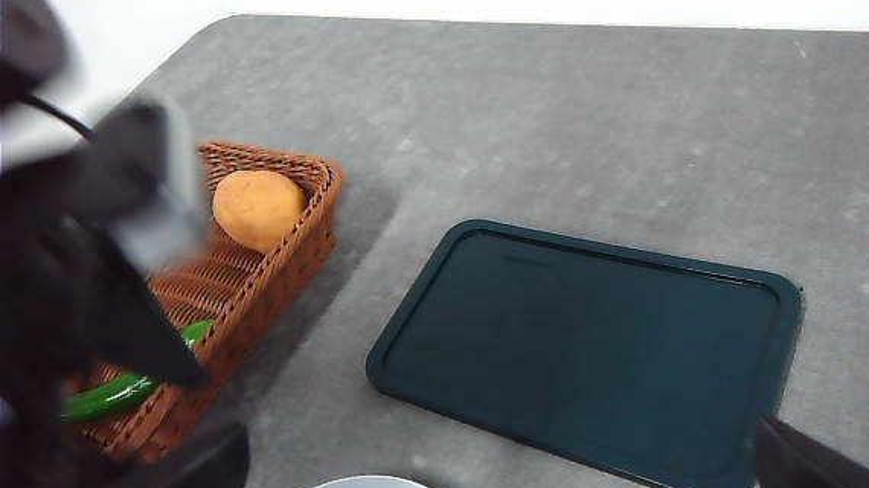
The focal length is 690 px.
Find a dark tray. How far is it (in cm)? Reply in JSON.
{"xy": [587, 354], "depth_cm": 45.7}
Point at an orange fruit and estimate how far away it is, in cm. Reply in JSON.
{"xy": [256, 206], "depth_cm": 54.0}
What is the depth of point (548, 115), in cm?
63.7
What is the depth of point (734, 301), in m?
0.46
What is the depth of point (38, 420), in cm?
22.3
